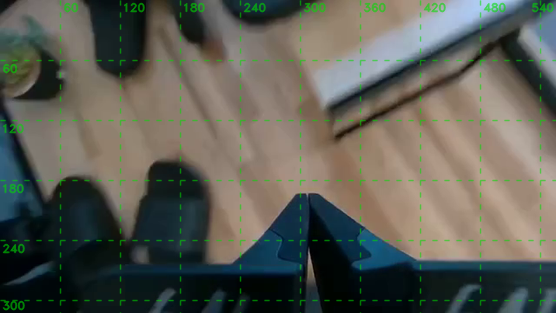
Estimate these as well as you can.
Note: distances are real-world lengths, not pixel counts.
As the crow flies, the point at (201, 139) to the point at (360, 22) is 30 cm.
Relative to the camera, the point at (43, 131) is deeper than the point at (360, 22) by 8 cm.
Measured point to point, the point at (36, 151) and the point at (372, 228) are 58 cm apart.
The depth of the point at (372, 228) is 39 cm.
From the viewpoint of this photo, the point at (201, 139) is 44 cm away.
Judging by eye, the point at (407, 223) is 38 cm from the camera.
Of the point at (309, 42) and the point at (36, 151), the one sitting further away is the point at (36, 151).
